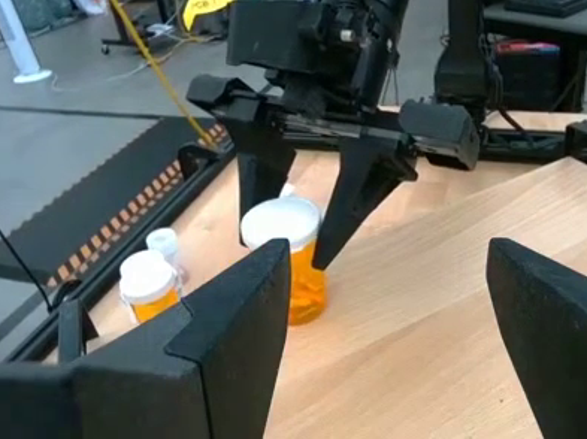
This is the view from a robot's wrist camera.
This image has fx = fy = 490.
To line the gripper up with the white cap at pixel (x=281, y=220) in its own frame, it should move 4.8 cm left and 6.1 cm down.
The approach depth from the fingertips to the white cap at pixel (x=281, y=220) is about 14.9 cm.
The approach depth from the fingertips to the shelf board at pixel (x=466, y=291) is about 16.2 cm.
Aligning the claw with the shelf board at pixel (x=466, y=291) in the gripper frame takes 6.3 cm right and 11.6 cm down.
